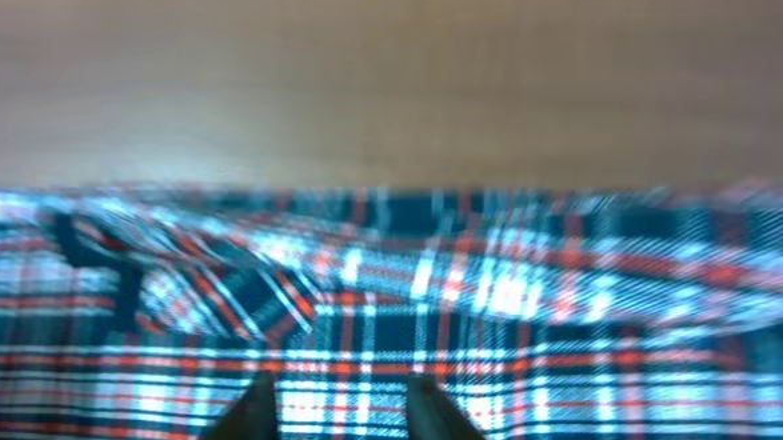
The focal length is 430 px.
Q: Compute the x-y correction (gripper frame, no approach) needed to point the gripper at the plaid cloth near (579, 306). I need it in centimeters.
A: right 10.4; down 4.2
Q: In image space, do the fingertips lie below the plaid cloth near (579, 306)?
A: yes
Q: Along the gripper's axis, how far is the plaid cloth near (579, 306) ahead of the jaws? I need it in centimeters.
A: 9.6
